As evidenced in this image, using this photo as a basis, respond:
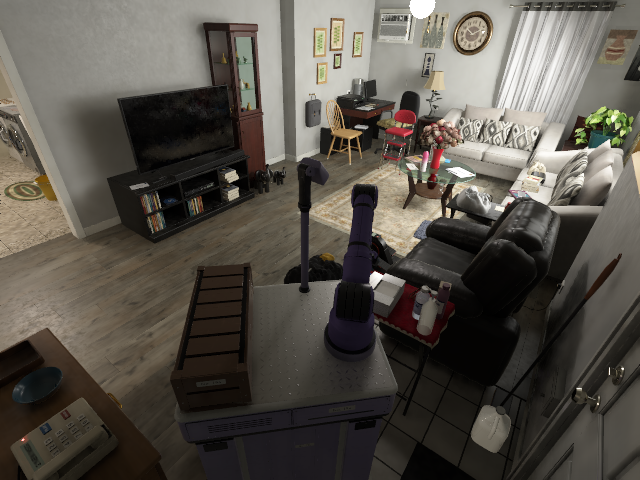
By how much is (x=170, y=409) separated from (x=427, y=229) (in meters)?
2.189

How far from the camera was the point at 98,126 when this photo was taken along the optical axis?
3266 mm

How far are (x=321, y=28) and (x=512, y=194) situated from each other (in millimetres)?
3594

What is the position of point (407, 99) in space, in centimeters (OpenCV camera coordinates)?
(145.8, -234.0, 558.2)

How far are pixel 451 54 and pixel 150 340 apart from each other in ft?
19.439

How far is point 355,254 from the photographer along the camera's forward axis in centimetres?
115.5

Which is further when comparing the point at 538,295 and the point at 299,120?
the point at 299,120

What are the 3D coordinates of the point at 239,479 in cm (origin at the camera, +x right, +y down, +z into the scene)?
(-29.5, 87.7, 122.7)

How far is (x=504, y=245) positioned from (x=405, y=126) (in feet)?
13.984

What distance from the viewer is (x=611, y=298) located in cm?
134.5

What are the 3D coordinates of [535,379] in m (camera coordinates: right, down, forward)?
(1.347, 0.872, 2.095)

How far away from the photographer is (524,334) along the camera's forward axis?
2.528 m

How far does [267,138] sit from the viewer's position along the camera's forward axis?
17.012 feet

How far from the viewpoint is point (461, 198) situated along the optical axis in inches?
110.86

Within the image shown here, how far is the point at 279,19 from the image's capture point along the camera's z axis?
4603 millimetres

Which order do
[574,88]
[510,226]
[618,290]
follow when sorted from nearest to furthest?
[618,290], [510,226], [574,88]

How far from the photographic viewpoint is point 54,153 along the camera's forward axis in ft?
10.016

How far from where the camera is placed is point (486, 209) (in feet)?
8.976

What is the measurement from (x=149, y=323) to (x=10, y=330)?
38.23 inches

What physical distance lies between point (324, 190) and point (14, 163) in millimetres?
4861

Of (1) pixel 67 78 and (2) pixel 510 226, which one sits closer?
(2) pixel 510 226

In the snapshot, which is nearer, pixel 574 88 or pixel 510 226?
pixel 510 226

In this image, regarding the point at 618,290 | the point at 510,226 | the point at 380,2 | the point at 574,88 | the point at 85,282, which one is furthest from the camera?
the point at 380,2
